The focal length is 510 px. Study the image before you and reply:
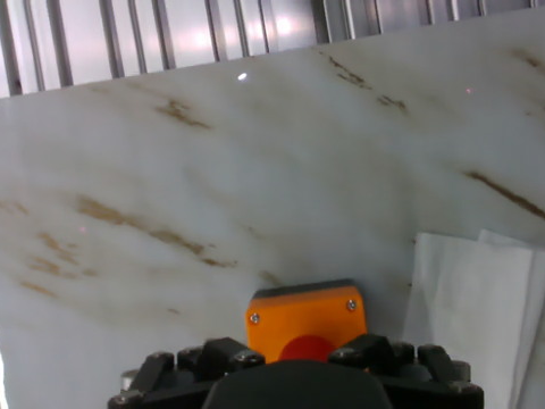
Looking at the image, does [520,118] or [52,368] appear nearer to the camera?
[520,118]

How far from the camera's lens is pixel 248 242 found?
39.7 centimetres

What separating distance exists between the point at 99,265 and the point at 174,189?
0.082 metres

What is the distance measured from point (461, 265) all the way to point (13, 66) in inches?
14.72

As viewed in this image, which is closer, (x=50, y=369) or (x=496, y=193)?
(x=496, y=193)

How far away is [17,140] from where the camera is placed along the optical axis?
0.405 meters

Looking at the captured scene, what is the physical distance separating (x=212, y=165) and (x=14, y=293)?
0.181 m

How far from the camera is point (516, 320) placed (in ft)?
1.265

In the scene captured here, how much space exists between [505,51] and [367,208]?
158 millimetres

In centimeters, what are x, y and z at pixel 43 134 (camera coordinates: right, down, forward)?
(-17.3, -5.3, 40.4)

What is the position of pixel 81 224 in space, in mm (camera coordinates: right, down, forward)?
(-146, 15, 404)

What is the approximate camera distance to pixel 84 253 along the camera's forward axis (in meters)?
0.405

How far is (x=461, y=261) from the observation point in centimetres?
38.7

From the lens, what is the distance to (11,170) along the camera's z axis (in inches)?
15.98

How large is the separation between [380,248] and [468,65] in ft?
0.506

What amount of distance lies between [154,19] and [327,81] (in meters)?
0.139

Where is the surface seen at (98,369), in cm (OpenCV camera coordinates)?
(-13.4, 12.7, 40.8)

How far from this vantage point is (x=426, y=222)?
387 millimetres

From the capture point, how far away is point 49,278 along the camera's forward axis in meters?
0.408

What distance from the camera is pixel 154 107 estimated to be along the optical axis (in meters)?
0.398
